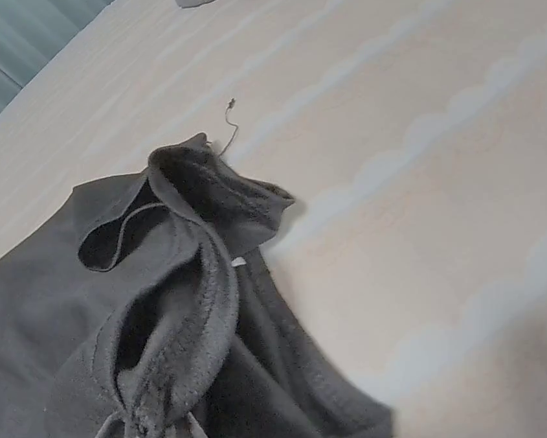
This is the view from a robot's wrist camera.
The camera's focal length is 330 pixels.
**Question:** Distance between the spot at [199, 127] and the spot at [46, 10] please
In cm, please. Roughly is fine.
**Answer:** ~152cm

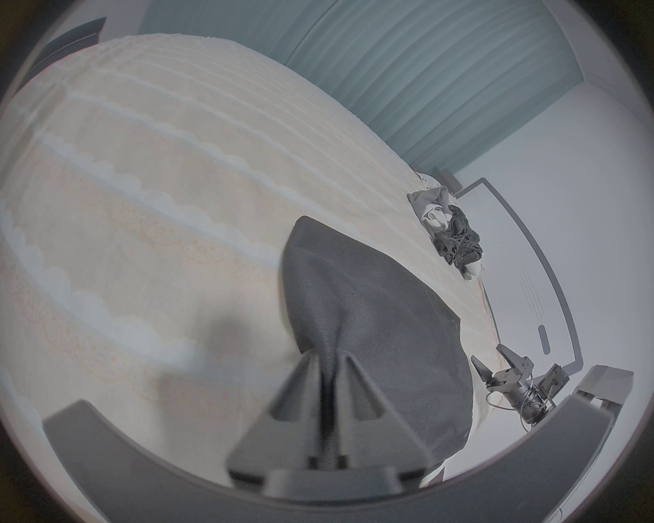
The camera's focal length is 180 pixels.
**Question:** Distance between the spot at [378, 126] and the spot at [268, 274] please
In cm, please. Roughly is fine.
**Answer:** ~159cm

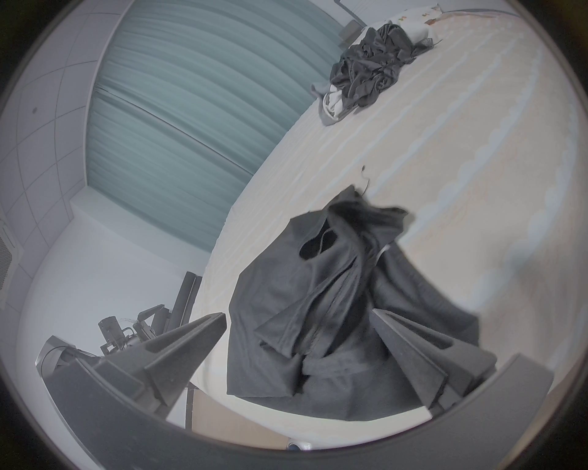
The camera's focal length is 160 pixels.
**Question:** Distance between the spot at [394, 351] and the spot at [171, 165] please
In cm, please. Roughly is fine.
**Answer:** ~221cm

